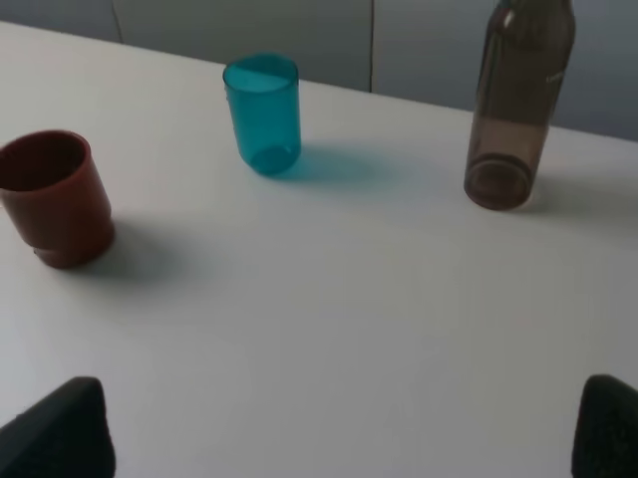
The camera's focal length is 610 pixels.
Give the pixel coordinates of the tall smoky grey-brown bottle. 515,109
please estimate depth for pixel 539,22 ~373 mm
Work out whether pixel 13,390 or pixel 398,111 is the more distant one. pixel 398,111
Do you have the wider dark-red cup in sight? yes
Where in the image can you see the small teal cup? 264,114
